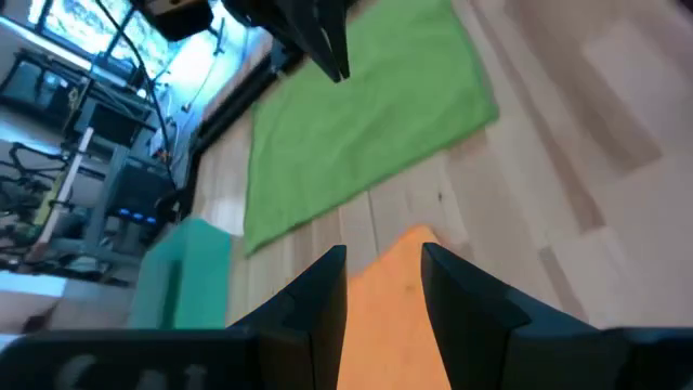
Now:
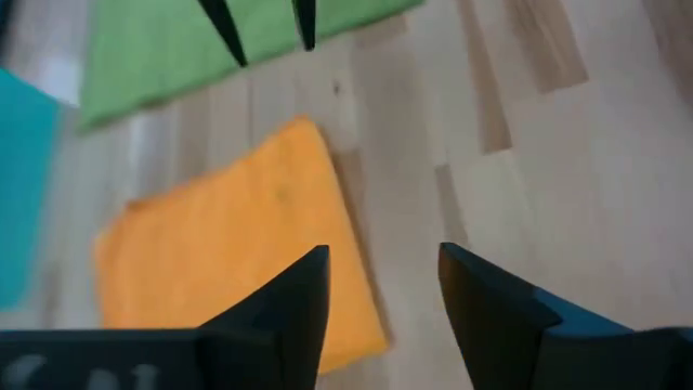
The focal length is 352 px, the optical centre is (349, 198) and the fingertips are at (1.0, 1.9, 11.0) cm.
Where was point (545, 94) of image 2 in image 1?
[625, 175]
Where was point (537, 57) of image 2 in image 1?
[609, 145]
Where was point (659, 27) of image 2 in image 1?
out of view
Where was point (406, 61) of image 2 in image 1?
[494, 166]
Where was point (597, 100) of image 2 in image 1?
[678, 172]
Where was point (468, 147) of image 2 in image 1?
[565, 229]
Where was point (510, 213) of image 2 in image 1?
[620, 284]
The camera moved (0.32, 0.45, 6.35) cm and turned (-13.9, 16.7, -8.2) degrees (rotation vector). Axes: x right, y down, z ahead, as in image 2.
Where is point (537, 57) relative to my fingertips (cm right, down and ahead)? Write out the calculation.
Same point in image 1: (609, 145)
Lens distortion: small
With the camera's turn undone = (609, 145) rotated by (13.9, -16.7, 8.2) degrees = (494, 96)
Shift in x = 494 - 537 = -43 px
Pixels from centre = 494 - 349 = 145 px
Depth = (focal length × move right - pixels from centre × move ahead) / shift = (352 × 0.32 - 145 × 6.35) / (-43) = (112.64 - 920.75) / (-43) = -808.11 / (-43) = 18.8 cm
Right of the camera ≈ 10.2 cm
Down from the camera ≈ -7.6 cm
From the fingertips = (right, down, depth) - fingertips = (10.2, -7.6, 18.8) - (1.0, 1.9, 11.0) = (9.2, -9.5, 7.8) cm
Would closing now pinch that exact spot? no
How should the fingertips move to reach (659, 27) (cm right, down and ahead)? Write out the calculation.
Same point in image 1: out of view, so can't triangulate
Depth ≈ 17.3 cm
Right of the camera ≈ 15.5 cm
Down from the camera ≈ -8.5 cm
From the fingertips = (right, down, depth) - fingertips = (15.5, -8.5, 17.3) - (1.0, 1.9, 11.0) = (14.5, -10.4, 6.3) cm
Would closing now pinch that exact spot? no
